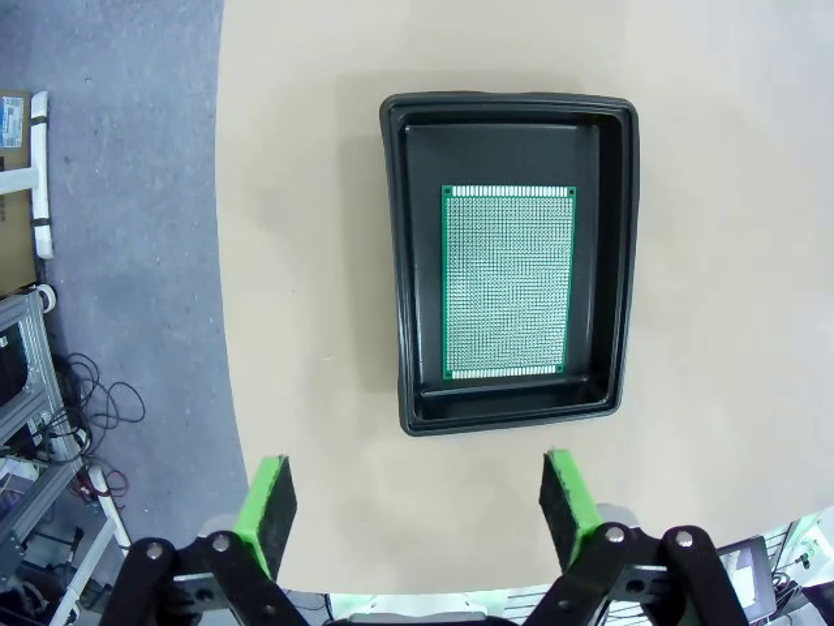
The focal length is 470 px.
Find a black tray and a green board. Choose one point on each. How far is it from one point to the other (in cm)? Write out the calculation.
Black tray: pixel (467, 137), depth ≈ 24.4 cm
Green board: pixel (508, 234), depth ≈ 26.5 cm
Difference across the image ≈ 5.7 cm
Depth difference = 26.5 − 24.4 = 2.1 cm
Total distance = √(difference across the image² + depth difference²) = √(5.7² + 2.1²) = 6.1 cm
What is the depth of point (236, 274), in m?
0.264
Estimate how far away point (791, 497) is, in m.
0.379
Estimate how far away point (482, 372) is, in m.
0.294
